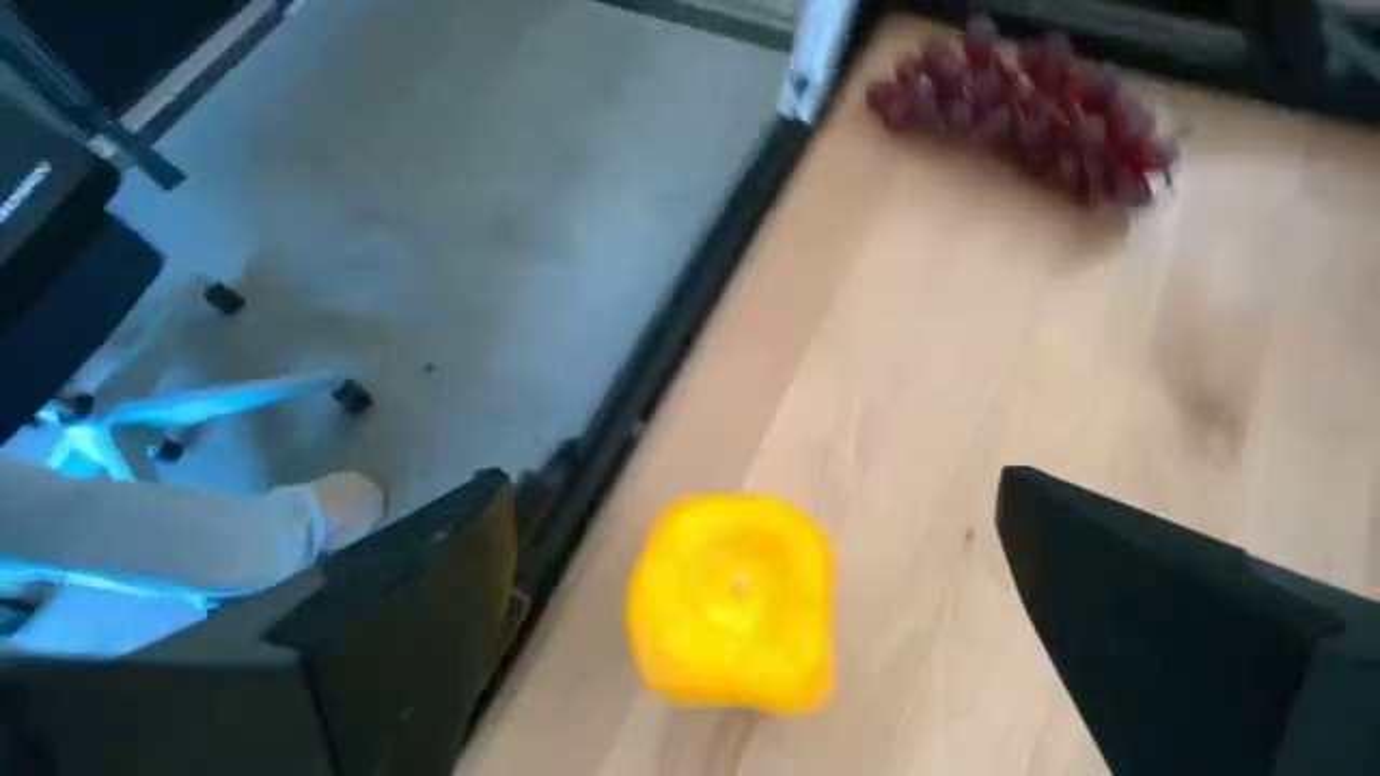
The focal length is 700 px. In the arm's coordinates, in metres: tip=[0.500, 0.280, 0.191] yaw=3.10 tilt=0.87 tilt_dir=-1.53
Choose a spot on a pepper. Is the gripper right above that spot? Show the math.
Pepper: pixel (734, 602)
Spot straight below the gripper: (756, 638)
Error right in the image ≈ -0.006 m
Error up in the image ≈ 0.011 m
Image right, in the arm's axes = (cos(yaw), sin(yaw)) = (cos(3.10), sin(3.10)) = (-0.999, 0.042)
Image up, in the arm's axes = (-sin(yaw), cos(yaw)) = (-0.042, -0.999)
Move = error right × image right + error up × image up = -0.006 × (-0.999, 0.042) + 0.011 × (-0.042, -0.999) = (0.006, -0.011) m
New position = tip + move = (0.500, 0.280) + (0.006, -0.011) = (0.506, 0.269) m
Length of the move = √(0.006² + (-0.011)²) = 0.013 m
Lined up (within 0.02 m)? 0.013 < 0.02, so yes
